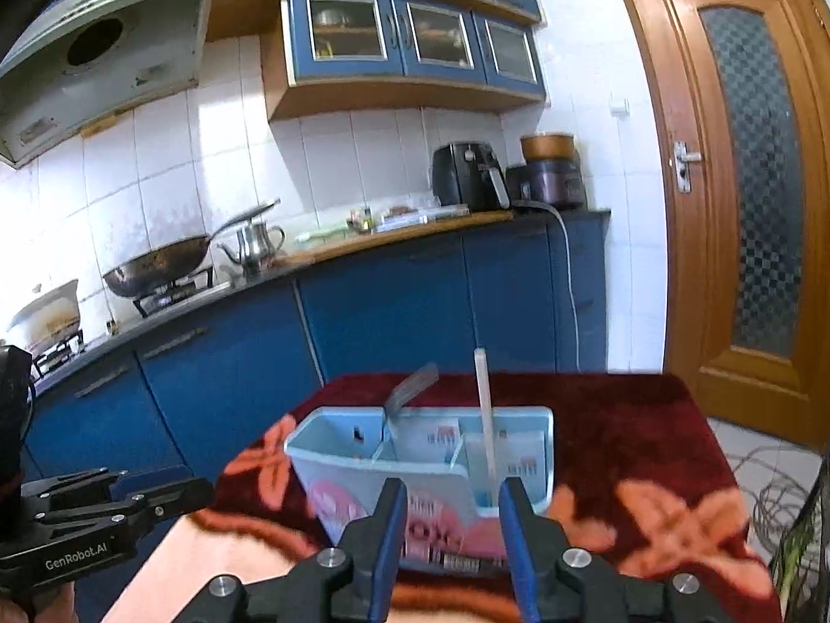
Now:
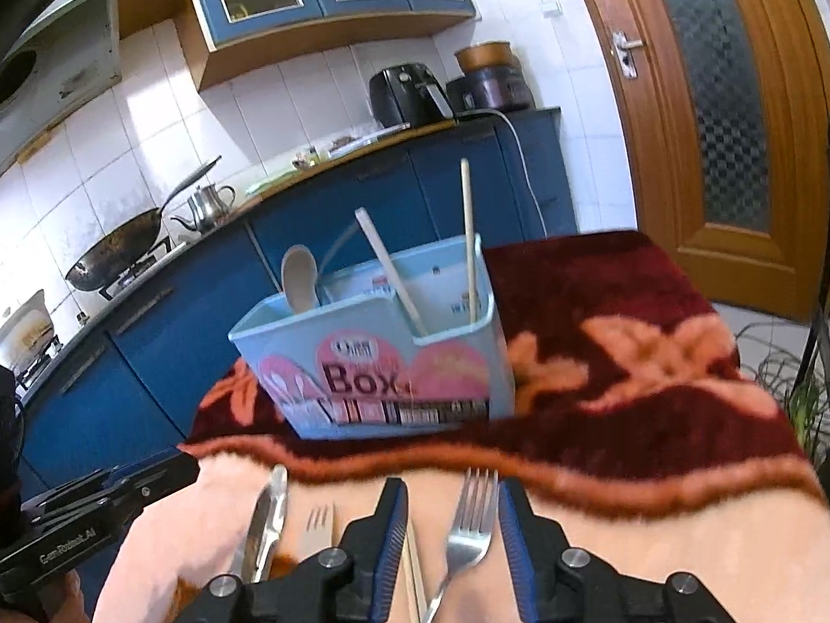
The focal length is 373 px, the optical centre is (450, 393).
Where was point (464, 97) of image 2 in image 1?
[522, 186]
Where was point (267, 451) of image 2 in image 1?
[299, 550]
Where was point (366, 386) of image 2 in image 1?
[419, 532]
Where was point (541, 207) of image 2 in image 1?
[577, 313]
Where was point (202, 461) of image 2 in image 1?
[225, 535]
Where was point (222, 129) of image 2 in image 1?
[284, 166]
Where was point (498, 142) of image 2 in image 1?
[547, 241]
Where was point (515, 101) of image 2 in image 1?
[569, 198]
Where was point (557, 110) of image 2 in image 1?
[607, 213]
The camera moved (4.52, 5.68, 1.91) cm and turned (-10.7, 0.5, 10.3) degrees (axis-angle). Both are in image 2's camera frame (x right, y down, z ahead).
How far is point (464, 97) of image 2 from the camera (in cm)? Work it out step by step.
Same point in image 1: (522, 186)
Lens distortion: too large to triangulate
Estimated depth ~ 109.1 cm
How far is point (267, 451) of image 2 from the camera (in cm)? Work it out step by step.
Same point in image 1: (299, 550)
Lens distortion: too large to triangulate
Estimated depth ~ 29.6 cm
